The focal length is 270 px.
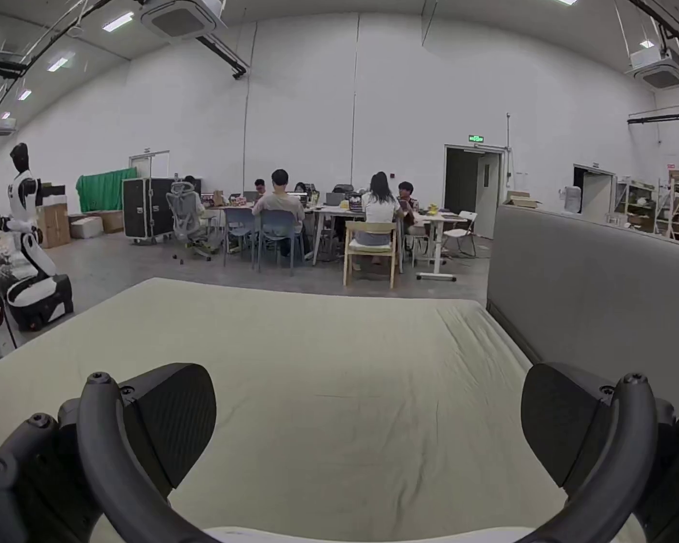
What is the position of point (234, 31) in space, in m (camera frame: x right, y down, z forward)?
(-2.953, -6.039, 4.935)

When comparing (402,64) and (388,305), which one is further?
(402,64)

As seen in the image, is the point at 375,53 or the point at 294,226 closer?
the point at 294,226

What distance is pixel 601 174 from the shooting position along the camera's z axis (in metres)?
5.238

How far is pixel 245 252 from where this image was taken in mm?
4491

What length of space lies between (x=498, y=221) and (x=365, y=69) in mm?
5769

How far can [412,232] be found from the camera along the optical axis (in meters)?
3.709

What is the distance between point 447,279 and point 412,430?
9.380 feet

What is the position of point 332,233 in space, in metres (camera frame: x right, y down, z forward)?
(-0.116, -0.616, 4.412)

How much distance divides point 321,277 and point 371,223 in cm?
95.7

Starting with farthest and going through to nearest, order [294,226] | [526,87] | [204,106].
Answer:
1. [204,106]
2. [526,87]
3. [294,226]

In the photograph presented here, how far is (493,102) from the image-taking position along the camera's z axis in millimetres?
4849

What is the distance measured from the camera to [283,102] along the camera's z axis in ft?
17.858

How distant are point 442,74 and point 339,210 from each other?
4.378m

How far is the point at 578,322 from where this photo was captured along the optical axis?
0.542 metres

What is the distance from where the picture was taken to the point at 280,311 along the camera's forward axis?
1242 millimetres

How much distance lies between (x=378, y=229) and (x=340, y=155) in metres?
3.612

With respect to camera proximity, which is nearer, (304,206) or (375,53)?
(304,206)

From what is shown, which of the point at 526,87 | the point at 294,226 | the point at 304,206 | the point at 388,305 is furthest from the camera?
the point at 526,87

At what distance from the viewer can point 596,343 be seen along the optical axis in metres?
0.460

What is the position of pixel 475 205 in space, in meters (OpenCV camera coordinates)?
(3.562, -1.688, 6.450)

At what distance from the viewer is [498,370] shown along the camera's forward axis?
0.763 metres

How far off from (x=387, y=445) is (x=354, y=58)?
22.340ft
